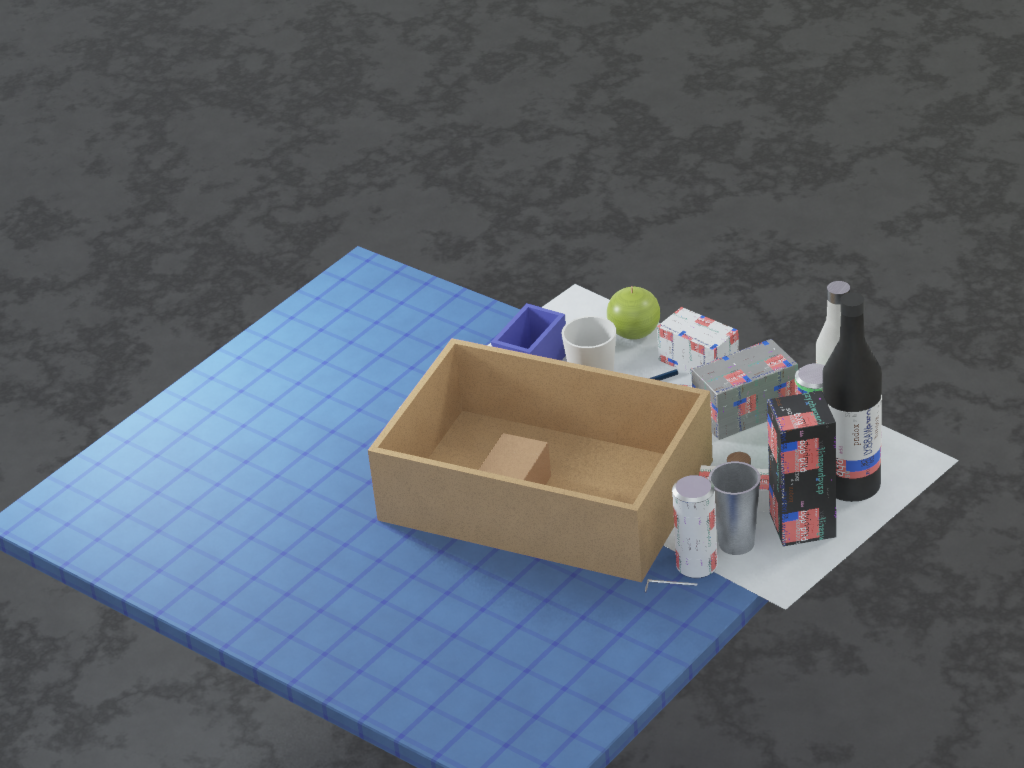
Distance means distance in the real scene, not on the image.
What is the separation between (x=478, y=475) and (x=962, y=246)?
1.922 meters

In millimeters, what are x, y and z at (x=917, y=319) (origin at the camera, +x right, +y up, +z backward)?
(751, 119, -4836)

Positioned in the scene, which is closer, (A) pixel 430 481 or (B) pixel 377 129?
(A) pixel 430 481

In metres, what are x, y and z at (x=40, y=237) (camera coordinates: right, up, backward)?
(-0.954, 0.296, -5.287)

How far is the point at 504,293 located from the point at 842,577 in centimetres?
103.3

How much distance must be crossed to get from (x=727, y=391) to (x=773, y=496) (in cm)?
19.9

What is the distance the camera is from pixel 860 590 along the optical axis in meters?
4.259

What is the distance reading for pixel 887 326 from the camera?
4826 millimetres

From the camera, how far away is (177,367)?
489.5 cm

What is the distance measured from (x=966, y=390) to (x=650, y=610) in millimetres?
1514

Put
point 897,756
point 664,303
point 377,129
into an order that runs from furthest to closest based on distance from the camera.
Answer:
point 377,129 → point 664,303 → point 897,756

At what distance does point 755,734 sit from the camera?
4.017 metres

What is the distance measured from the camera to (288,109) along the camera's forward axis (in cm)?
561.3

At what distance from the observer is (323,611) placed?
3356 millimetres

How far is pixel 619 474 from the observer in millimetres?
3525

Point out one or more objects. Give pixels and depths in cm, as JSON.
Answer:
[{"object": "box", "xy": [802, 467], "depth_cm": 331.2}]

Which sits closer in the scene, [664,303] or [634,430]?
[634,430]

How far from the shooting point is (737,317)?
16.026 feet
